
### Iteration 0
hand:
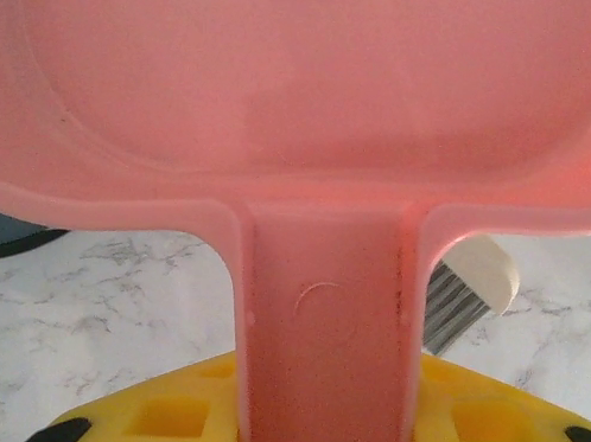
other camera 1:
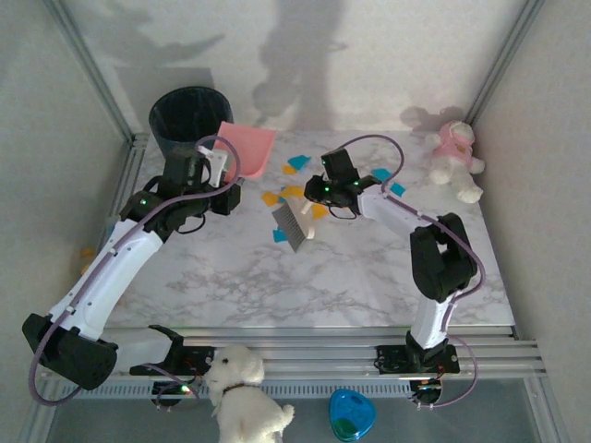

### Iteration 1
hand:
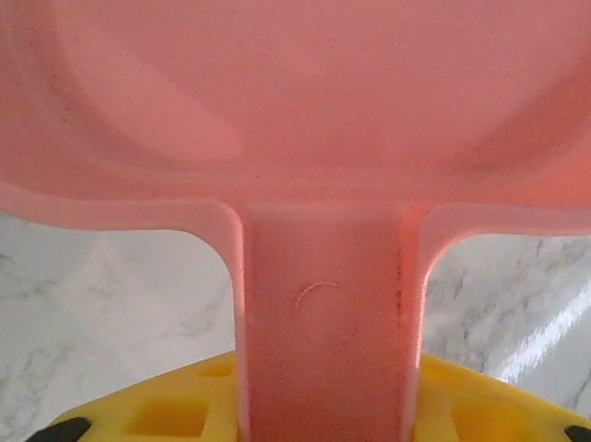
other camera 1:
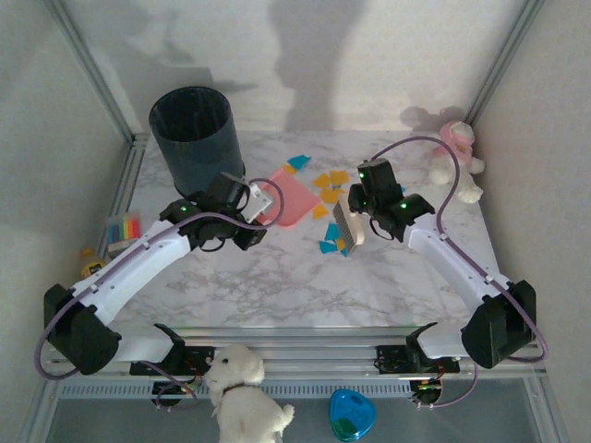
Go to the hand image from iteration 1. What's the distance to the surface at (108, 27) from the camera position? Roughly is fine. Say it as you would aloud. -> Three inches.
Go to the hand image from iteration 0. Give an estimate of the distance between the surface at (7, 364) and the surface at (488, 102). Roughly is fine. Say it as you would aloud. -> Fourteen inches.
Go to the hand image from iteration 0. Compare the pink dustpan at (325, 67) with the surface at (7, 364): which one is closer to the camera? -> The pink dustpan at (325, 67).
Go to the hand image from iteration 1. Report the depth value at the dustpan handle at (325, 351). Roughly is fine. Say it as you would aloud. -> Three inches.
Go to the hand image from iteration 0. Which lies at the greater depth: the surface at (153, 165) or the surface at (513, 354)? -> The surface at (513, 354).
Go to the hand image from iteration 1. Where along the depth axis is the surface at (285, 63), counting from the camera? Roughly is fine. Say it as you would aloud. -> Four inches.
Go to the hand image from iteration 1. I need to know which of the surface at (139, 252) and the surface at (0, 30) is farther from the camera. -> The surface at (139, 252).
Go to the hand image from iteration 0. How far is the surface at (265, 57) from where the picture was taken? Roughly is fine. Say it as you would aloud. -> Four inches.
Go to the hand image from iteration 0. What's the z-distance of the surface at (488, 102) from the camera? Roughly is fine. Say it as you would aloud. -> Three inches.
